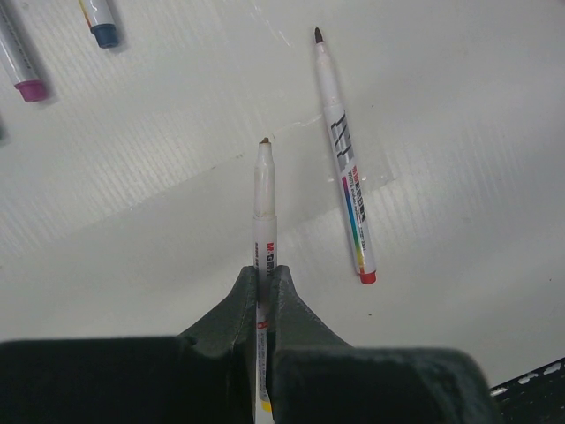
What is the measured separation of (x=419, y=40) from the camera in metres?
0.167

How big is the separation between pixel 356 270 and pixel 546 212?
0.116 metres

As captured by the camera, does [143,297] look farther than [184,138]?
Yes

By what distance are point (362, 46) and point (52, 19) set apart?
5.61 inches

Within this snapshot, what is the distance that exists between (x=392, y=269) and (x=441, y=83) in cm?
10.4

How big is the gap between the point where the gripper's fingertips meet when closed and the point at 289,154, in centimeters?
6.4

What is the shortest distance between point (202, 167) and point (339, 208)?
0.076 m

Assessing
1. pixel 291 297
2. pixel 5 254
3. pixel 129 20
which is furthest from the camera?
pixel 5 254

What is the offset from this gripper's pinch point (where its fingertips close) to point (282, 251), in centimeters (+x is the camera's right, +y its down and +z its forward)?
(0.6, -0.5, 4.3)

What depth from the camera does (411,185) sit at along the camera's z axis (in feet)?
0.613

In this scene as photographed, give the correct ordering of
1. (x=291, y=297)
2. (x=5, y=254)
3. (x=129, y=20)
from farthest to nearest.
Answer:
(x=5, y=254) > (x=129, y=20) > (x=291, y=297)

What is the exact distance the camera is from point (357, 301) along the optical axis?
0.204m

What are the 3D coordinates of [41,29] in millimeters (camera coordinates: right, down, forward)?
(-111, -84, 153)

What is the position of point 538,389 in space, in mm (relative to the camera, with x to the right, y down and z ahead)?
(173, 120, 234)

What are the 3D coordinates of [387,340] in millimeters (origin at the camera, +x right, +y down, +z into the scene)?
(63, 78, 214)

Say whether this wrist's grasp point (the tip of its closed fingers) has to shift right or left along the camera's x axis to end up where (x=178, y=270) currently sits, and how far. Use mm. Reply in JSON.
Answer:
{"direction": "left", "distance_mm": 52}

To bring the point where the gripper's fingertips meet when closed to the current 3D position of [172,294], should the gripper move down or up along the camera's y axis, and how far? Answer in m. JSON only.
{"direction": "down", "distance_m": 0.020}

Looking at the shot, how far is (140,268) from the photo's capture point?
188 mm

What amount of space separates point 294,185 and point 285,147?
20 millimetres

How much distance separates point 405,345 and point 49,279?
0.212 meters

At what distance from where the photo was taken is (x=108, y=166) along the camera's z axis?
0.172 m

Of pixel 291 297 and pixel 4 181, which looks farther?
pixel 4 181

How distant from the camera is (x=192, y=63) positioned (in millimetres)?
162

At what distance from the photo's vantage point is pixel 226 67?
0.163 m

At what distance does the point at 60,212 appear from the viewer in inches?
6.92

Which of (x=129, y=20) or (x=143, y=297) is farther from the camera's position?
(x=143, y=297)

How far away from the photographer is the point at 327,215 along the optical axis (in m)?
0.188
